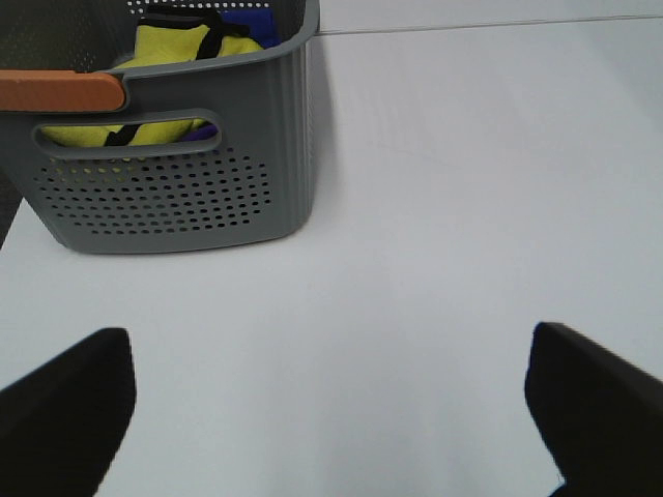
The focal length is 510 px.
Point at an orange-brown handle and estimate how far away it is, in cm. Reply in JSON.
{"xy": [57, 92], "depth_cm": 28.6}
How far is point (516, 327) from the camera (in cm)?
38.0
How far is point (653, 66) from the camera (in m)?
0.583
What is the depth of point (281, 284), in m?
0.410
